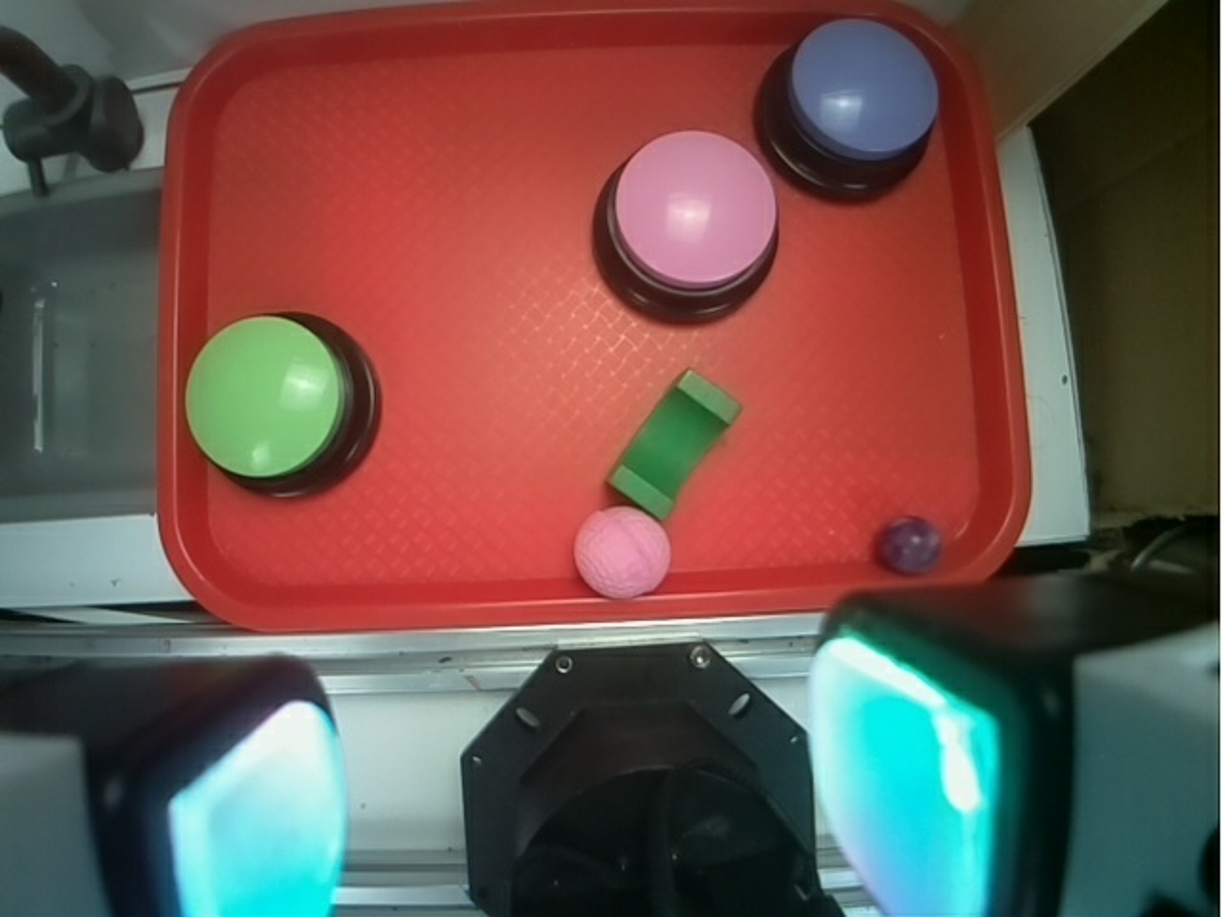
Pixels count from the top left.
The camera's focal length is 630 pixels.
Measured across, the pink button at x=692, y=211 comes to 71 millimetres.
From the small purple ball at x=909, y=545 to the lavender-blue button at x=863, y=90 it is 207 millimetres.
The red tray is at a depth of 305 millimetres.
